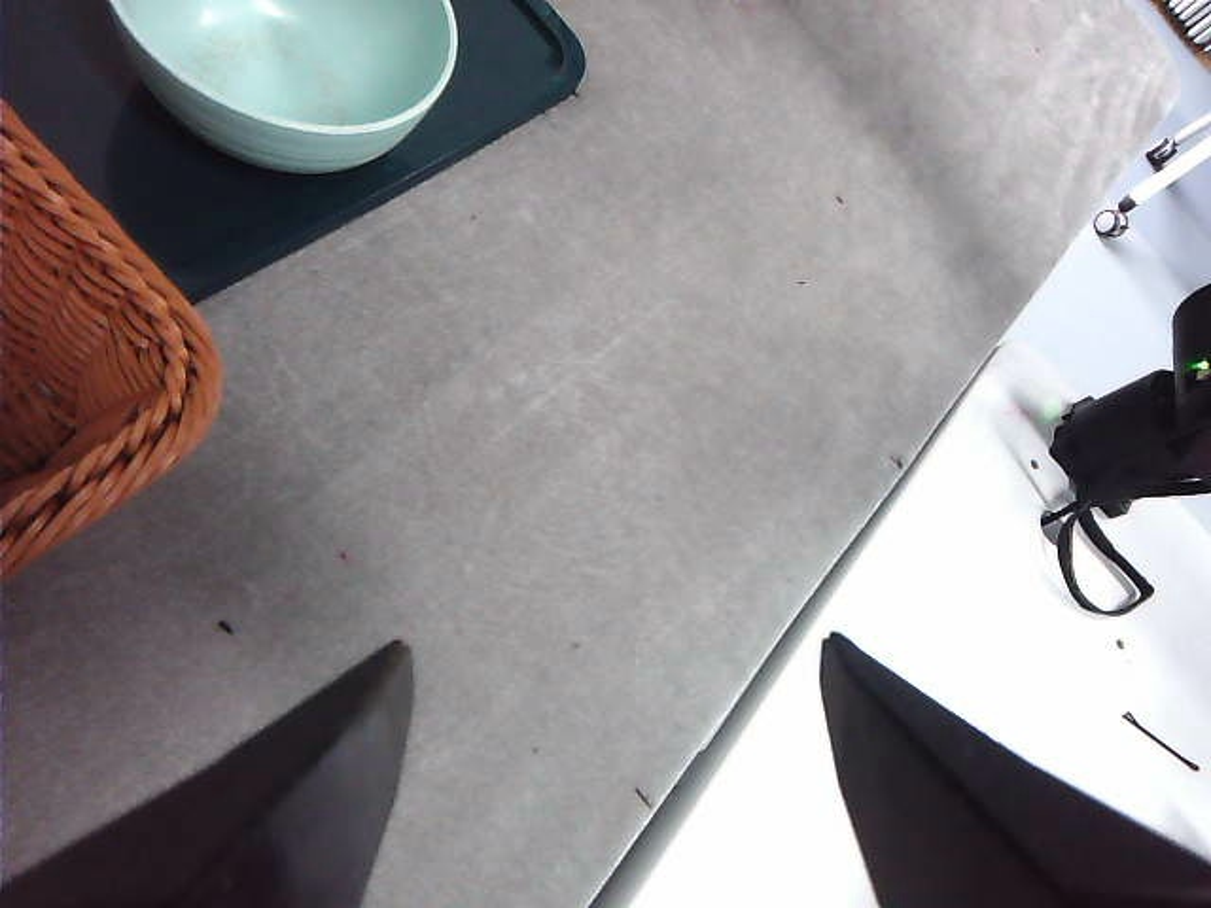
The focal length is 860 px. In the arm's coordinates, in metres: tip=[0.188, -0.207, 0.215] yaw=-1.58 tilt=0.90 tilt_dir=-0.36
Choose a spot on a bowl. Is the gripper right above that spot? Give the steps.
Bowl: at (299, 86)
Going straight down, the gripper lands at: (394, 794)
Error right in the picture ~ -0.073 m
Error up in the picture ~ 0.271 m
Picture right, in the arm's axes = (cos(yaw), sin(yaw)) = (cos(-1.58), sin(-1.58)) = (-0.009, -1.000)
Picture up, in the arm's axes = (-sin(yaw), cos(yaw)) = (1.000, -0.009)
Move = error right * picture right + error up * picture up = -0.073 * (-0.009, -1.000) + 0.271 * (1.000, -0.009) = (0.272, 0.071) m
New position = tip + move = (0.188, -0.207) + (0.272, 0.071) = (0.460, -0.136) m
Length of the move = sqrt(0.272**2 + 0.071**2) = 0.281 m
Lined up (within 0.02 m)? 0.281 >= 0.02, so no
